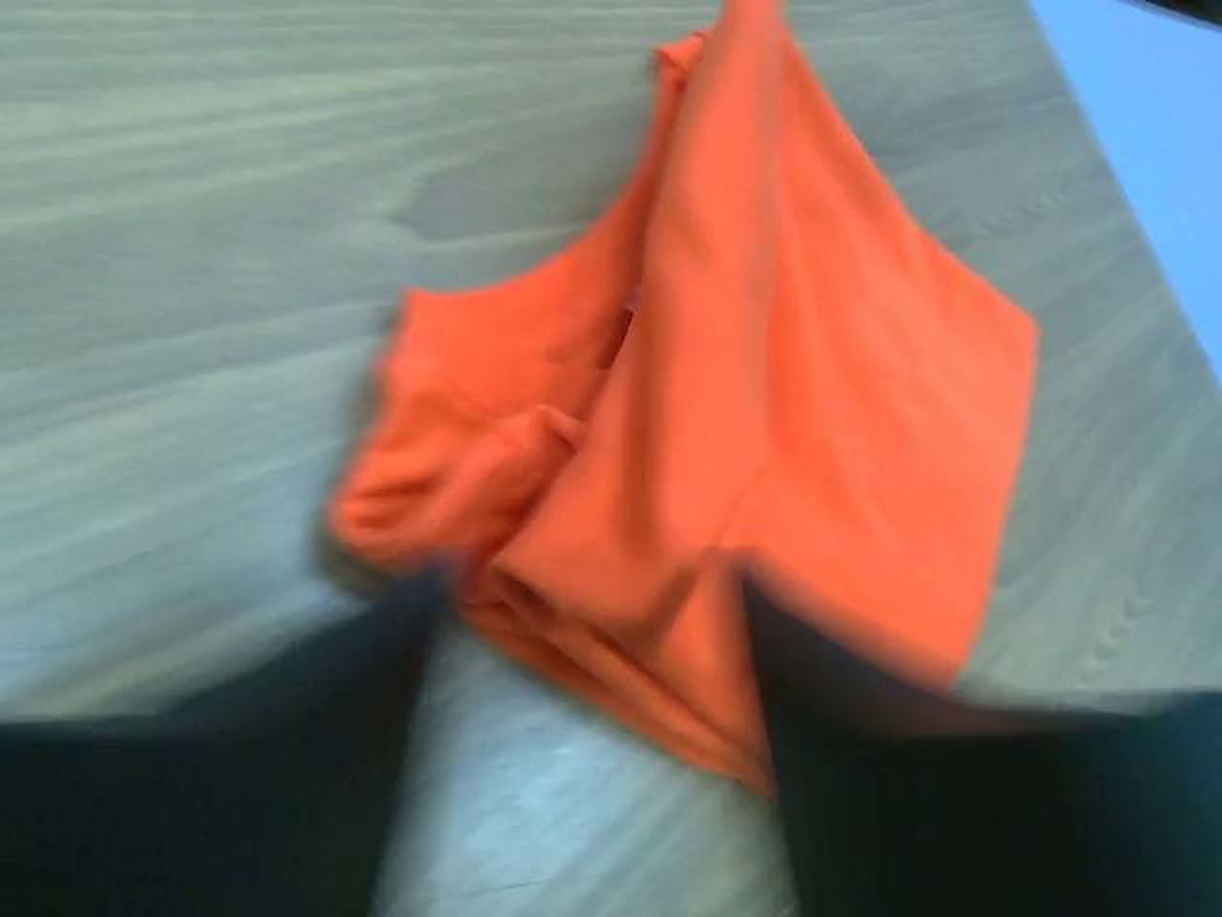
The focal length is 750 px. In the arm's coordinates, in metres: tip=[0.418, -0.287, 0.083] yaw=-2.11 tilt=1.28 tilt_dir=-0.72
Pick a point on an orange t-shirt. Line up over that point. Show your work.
Orange t-shirt: at (804, 402)
Where the gripper would land: (516, 589)
Gap right in the image ≈ 0.101 m
Gap up in the image ≈ 0.072 m
Image right, in the arm's axes = (cos(yaw), sin(yaw)) = (cos(-2.11), sin(-2.11)) = (-0.513, -0.858)
Image up, in the arm's axes = (-sin(yaw), cos(yaw)) = (0.858, -0.513)
Move = gap right × image right + gap up × image up = 0.101 × (-0.513, -0.858) + 0.072 × (0.858, -0.513) = (0.010, -0.124) m
Goal = tip + move = (0.418, -0.287) + (0.010, -0.124) = (0.428, -0.411) m
Distance to move = √(0.010² + (-0.124)²) = 0.124 m
Lined up before the move (within 0.02 m)? 0.124 ≥ 0.02, so no
